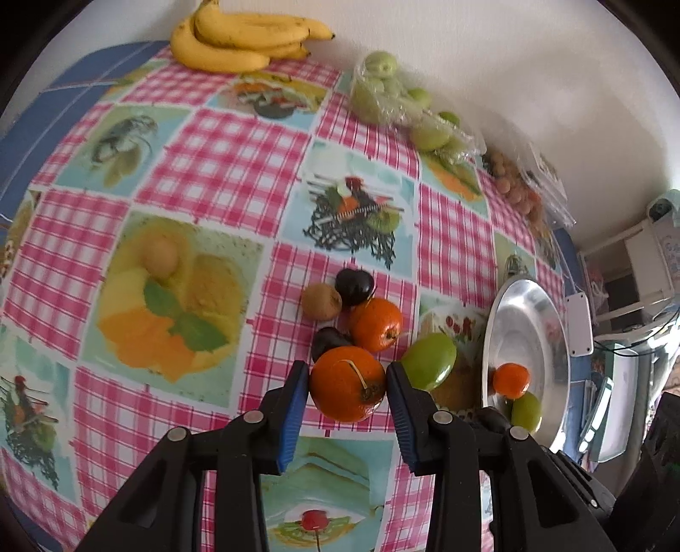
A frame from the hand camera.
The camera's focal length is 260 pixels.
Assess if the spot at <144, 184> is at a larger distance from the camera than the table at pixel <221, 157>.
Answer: No
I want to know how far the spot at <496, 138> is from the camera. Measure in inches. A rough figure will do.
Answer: 14
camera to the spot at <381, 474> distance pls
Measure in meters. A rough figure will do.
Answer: 0.17
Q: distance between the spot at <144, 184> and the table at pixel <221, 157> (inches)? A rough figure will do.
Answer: 3
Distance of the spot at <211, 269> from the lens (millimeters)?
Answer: 160
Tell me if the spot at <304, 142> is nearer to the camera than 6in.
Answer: No
